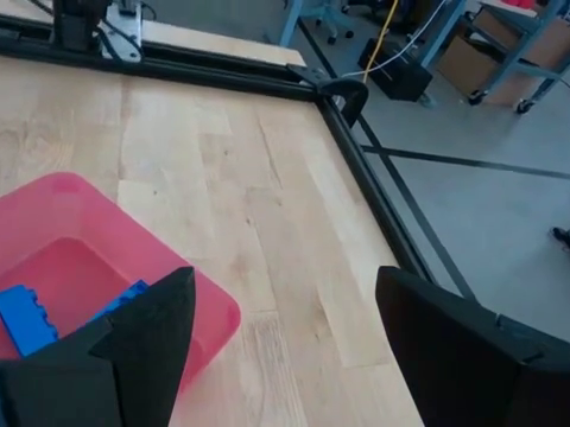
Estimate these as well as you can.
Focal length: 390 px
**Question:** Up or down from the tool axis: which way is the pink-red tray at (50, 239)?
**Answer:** Down.

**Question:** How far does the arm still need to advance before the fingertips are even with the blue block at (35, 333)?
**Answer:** 10.4 cm.

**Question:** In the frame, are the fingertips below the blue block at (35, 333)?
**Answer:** No.

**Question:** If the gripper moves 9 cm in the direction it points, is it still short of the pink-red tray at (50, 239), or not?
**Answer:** Yes.

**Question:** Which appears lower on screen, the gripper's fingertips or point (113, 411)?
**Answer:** Point (113, 411).

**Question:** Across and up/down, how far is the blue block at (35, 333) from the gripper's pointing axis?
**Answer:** Left: 14.6 cm; down: 9.9 cm.

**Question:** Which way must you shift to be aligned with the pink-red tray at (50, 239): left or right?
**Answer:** Left.

